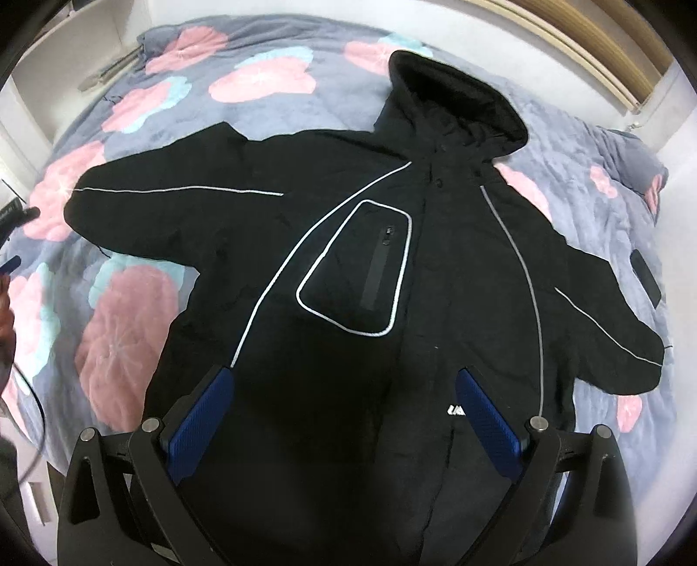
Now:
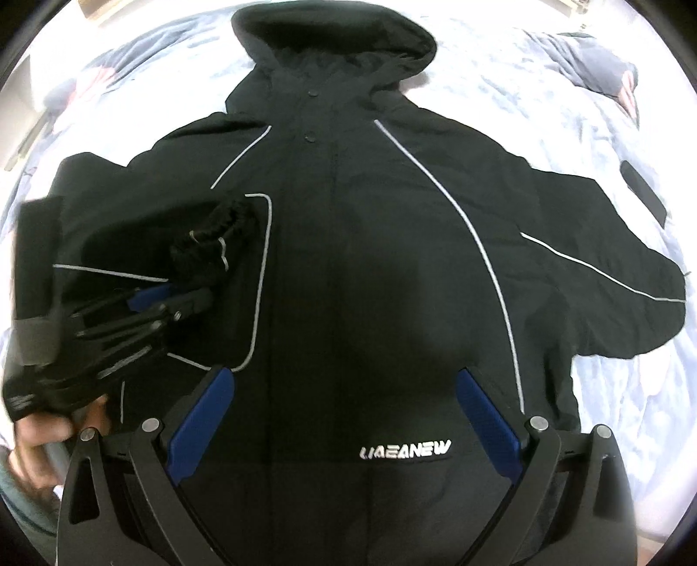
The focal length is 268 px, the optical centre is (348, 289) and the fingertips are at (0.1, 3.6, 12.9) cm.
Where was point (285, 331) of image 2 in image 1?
[415, 315]
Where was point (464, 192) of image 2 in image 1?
[526, 251]
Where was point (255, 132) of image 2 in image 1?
[398, 161]
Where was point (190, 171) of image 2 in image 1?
[343, 172]
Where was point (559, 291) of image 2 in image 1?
[570, 330]
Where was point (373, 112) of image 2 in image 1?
[479, 177]
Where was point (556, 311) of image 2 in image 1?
[568, 343]
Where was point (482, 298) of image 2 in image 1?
[528, 321]
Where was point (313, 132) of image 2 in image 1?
[441, 180]
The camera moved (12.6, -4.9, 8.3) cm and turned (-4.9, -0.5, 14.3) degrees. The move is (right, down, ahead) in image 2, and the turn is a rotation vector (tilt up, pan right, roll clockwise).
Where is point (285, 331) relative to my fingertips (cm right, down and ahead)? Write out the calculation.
Same point in image 1: (415, 315)
Lens distortion: small
Without the rotation = (415, 315) rotated by (4.9, 0.5, -14.3) degrees = (419, 275)
Shift in x = 419 − 285 = 134 px
Pixels from centre = 419 − 348 = 71 px
Depth = (focal length × move right − pixels from centre × move ahead) / shift = (268 × 12.6 − 71 × 8.3) / 134 = (3376.8 − 589.3) / 134 = 2787.5 / 134 = 20.8 cm
Right of the camera = (x − centre x) × depth / focal length = (285 − 348) × 20.8 / 268 = -4.9 cm
Down from the camera = (y − centre y) × depth / focal length = (331 − 289) × 20.8 / 268 = 3.3 cm
Offset = (right, down, depth) − fingertips = (-4.9, 3.3, 20.8) − (0.1, 3.6, 12.9) = (-5.0, -0.3, 7.9) cm
Between the fingers? no
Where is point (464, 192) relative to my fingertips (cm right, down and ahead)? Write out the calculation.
Same point in image 1: (526, 251)
Lens distortion: too large to triangulate
Depth by eye ≈ 23.4 cm
Right of the camera ≈ 11.5 cm
Down from the camera ≈ -9.6 cm
Offset = (right, down, depth) − fingertips = (11.5, -9.6, 23.4) − (0.1, 3.6, 12.9) = (11.4, -13.2, 10.5) cm
Between the fingers? no
